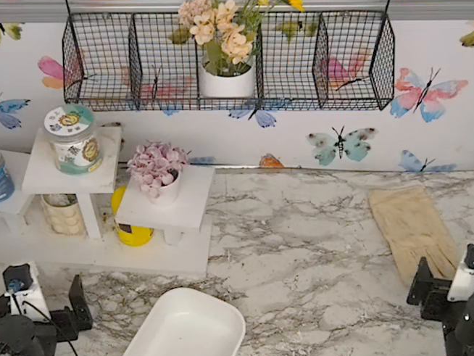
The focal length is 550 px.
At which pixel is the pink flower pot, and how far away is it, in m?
(156, 167), 0.883 m
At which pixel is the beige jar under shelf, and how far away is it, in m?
(64, 215), 1.059 m
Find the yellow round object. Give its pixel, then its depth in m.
(135, 237), 1.059 m
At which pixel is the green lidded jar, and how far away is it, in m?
(75, 148), 0.865 m
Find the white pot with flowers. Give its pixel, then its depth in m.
(225, 29), 0.827 m
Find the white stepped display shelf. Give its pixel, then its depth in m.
(98, 218), 1.046 m
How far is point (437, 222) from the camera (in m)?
1.143
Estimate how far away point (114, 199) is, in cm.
99.1
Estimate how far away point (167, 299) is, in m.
0.959
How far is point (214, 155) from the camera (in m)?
1.265
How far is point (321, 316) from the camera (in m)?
1.009
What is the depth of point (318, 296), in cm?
103.1
